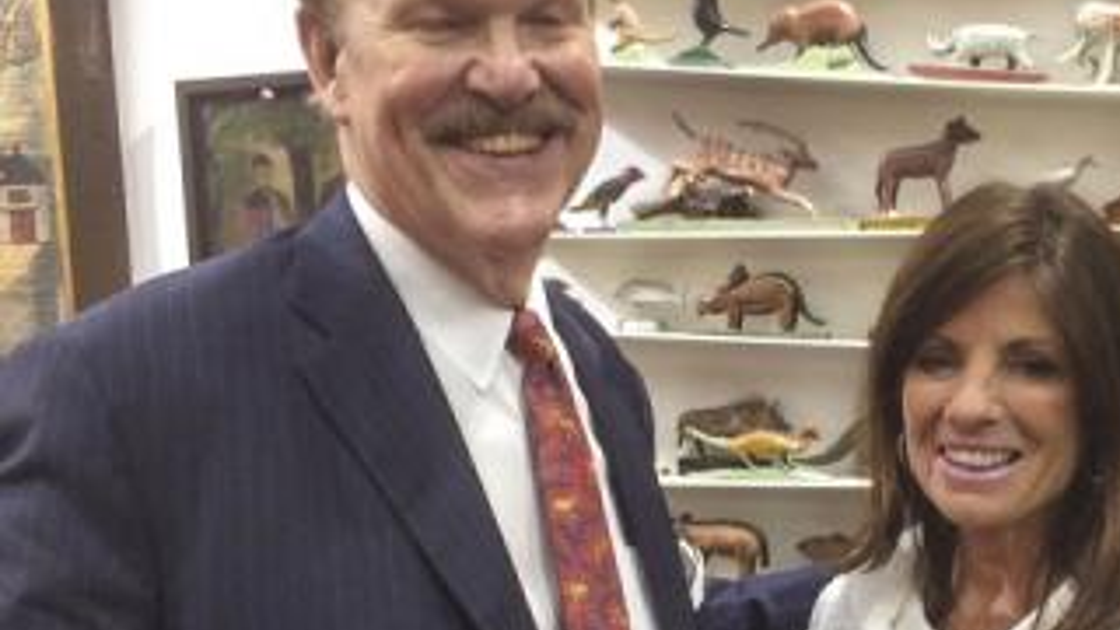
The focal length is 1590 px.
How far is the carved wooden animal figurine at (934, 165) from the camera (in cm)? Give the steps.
Edges: (874, 192), (982, 136)
Actual span ≈ 19.4 cm
Span in the image = √((982 − 874)² + (192 − 136)²) = 122 px
Distance = focal length × actual span ÷ span in the image = 1590 × 19.4 ÷ 122 = 252.8 cm
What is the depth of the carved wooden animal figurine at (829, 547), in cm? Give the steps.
Edges: (795, 544), (852, 555)
Actual span ≈ 9.8 cm
Span in the image = √((852 − 795)² + (555 − 544)²) = 58 px
Distance = focal length × actual span ÷ span in the image = 1590 × 9.8 ÷ 58 = 268.7 cm
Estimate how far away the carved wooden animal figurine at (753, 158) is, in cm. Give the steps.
Edges: (678, 130), (817, 164)
Actual span ≈ 23.7 cm
Span in the image = √((817 − 678)² + (164 − 130)²) = 143 px
Distance = focal length × actual span ÷ span in the image = 1590 × 23.7 ÷ 143 = 263.5 cm
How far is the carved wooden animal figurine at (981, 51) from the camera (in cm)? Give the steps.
Edges: (928, 44), (1031, 49)
Actual span ≈ 16.0 cm
Span in the image = √((1031 − 928)² + (49 − 44)²) = 103 px
Distance = focal length × actual span ÷ span in the image = 1590 × 16.0 ÷ 103 = 247.0 cm
